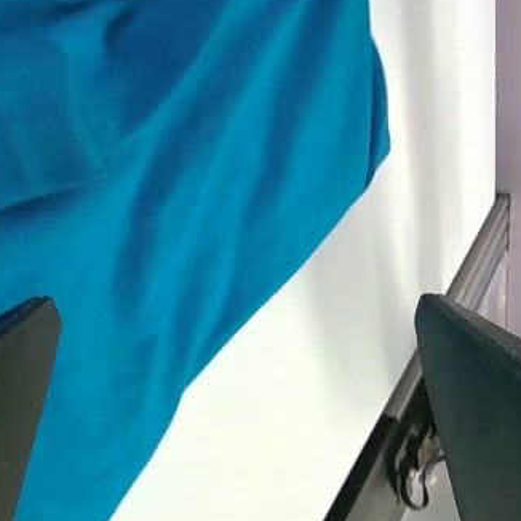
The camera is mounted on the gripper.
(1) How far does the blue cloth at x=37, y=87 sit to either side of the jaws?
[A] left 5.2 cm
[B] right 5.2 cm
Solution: A
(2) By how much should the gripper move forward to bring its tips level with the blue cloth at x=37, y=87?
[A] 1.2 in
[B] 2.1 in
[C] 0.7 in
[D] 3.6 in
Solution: B
